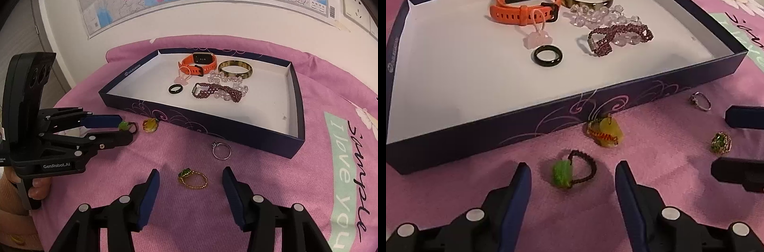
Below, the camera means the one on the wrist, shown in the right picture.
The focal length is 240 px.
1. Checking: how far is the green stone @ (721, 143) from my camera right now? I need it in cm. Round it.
14 centimetres.
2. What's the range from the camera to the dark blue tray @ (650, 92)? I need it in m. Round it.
0.16 metres.
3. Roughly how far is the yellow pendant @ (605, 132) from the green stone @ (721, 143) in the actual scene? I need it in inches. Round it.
3 inches.
